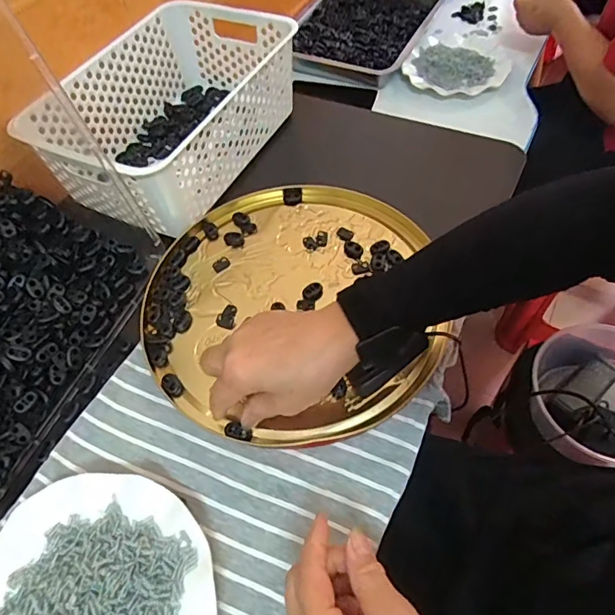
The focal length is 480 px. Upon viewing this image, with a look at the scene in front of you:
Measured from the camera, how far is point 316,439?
406 mm

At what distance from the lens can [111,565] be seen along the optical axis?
1.126ft

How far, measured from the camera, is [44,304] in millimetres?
459

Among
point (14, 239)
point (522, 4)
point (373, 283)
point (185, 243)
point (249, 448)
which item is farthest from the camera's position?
point (522, 4)

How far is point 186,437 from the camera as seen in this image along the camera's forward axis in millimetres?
416

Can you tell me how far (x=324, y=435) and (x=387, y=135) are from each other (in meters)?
0.441

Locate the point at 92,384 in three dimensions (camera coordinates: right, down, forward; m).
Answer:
(-0.202, 0.072, 0.455)

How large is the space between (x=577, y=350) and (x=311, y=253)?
1.982 feet

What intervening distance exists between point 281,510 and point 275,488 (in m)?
0.018

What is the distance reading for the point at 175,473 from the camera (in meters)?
0.399

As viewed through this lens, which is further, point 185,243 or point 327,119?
point 327,119

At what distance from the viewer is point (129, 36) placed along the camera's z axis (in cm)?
61.5

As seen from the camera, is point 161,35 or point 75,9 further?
point 161,35

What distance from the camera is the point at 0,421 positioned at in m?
0.408

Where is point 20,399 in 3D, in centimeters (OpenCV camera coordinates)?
(-25.0, 8.0, 42.1)

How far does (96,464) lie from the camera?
1.337ft

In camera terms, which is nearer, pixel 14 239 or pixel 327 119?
pixel 14 239

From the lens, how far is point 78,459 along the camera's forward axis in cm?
40.9

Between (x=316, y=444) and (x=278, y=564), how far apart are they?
9.3cm

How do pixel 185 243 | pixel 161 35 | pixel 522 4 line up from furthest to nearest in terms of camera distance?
pixel 522 4 → pixel 161 35 → pixel 185 243

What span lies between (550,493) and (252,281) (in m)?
0.364

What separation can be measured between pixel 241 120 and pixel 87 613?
0.488 metres

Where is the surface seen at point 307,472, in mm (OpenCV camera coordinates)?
(0, 133, 391)
